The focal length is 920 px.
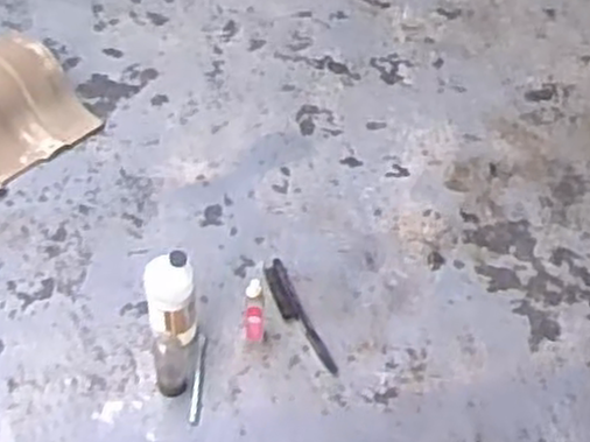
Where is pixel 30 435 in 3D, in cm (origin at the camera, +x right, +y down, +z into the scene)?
(-44.3, 36.1, 155.6)

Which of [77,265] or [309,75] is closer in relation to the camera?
[77,265]

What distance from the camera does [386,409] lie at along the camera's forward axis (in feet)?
5.205

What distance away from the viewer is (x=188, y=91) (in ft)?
6.923

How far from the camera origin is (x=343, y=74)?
7.127ft

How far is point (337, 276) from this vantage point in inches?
70.22

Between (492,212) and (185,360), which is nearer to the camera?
(185,360)

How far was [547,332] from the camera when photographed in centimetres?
170.3

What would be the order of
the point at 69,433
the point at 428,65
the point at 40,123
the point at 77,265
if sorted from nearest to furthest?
the point at 69,433 → the point at 77,265 → the point at 40,123 → the point at 428,65

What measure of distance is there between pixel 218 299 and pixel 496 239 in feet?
1.891

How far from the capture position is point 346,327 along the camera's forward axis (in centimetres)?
171.0

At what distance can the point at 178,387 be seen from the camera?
1.608 metres

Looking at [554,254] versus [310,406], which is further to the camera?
[554,254]

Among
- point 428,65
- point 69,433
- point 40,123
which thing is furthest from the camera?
point 428,65

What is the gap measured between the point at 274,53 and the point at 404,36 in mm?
327

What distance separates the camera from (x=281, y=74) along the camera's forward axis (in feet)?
7.137

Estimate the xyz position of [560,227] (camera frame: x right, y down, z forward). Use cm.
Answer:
(55.1, 1.4, 187.8)

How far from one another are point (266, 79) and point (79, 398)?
906 mm

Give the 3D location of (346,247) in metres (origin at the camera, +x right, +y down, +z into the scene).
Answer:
(0.104, 0.054, 1.829)

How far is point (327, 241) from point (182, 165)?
0.367 meters

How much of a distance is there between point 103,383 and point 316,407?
37.4cm

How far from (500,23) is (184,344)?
1.215m

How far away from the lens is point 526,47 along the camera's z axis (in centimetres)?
223.3
